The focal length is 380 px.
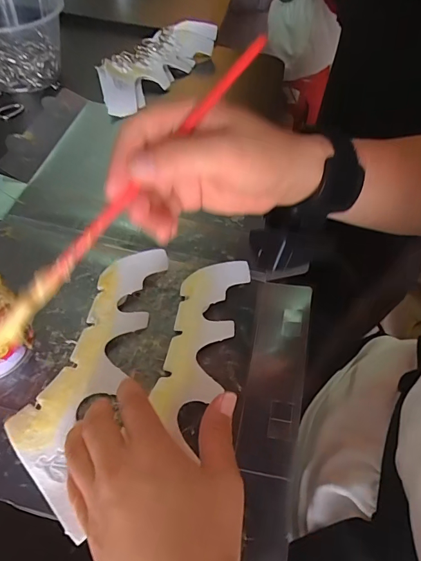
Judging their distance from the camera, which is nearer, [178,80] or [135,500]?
[135,500]

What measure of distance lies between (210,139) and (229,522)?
19.2cm

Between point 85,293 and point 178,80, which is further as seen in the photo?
point 178,80

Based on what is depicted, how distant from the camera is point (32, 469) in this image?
25.6cm

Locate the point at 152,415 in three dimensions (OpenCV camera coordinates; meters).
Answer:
(-0.035, 0.081, 0.228)

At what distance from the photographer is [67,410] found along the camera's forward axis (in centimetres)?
27.7

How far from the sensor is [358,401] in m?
0.342

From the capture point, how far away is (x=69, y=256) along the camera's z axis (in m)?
0.209

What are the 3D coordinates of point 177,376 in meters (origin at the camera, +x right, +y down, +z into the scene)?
(-0.026, 0.075, 0.298)

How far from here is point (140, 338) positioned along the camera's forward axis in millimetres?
319

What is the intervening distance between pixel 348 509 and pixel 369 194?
0.234 m

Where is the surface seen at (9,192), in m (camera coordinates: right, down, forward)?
(-0.213, -0.094, 0.401)

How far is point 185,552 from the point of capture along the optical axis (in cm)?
16.4

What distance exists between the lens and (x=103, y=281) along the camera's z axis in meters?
0.342

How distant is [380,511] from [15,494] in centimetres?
25.5

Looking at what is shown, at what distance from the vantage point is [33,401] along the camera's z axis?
284 mm

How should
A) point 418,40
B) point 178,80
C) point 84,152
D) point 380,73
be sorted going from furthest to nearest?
point 380,73 > point 418,40 > point 178,80 > point 84,152

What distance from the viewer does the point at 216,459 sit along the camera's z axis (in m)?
0.210

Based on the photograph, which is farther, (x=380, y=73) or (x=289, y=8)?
(x=289, y=8)

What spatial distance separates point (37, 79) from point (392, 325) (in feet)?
3.880

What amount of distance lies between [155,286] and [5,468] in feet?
0.575

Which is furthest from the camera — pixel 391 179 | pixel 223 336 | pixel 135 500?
pixel 223 336

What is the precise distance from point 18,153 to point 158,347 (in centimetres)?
27.3
